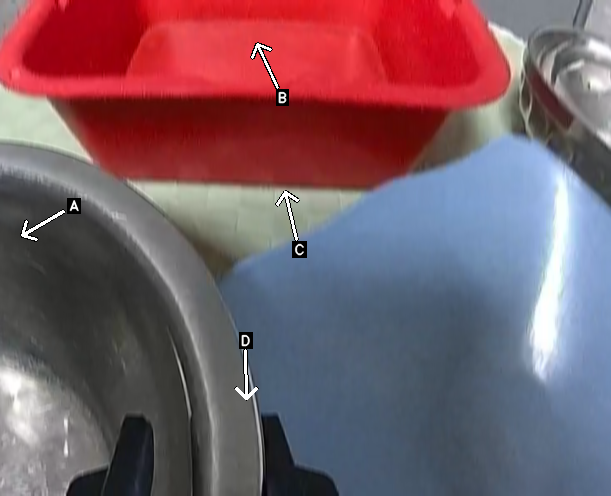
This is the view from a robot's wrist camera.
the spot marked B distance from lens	13.1 inches
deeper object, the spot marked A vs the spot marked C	the spot marked C
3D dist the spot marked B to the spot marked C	5.4 inches
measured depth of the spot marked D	4.2 inches
